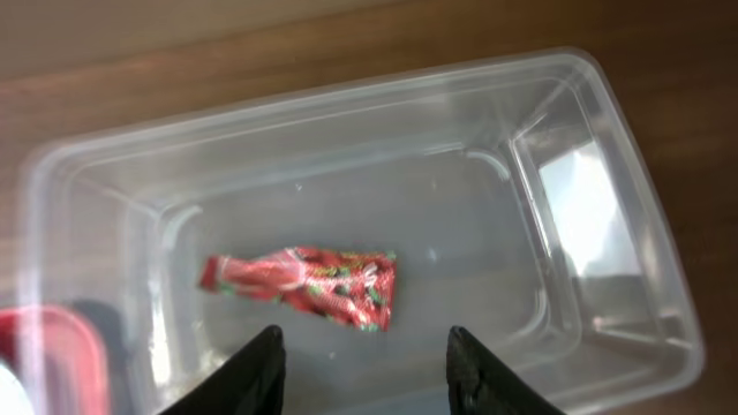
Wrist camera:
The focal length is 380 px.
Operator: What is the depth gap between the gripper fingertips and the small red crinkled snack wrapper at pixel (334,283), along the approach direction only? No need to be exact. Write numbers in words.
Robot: fifteen centimetres
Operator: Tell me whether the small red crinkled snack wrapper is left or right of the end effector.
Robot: left
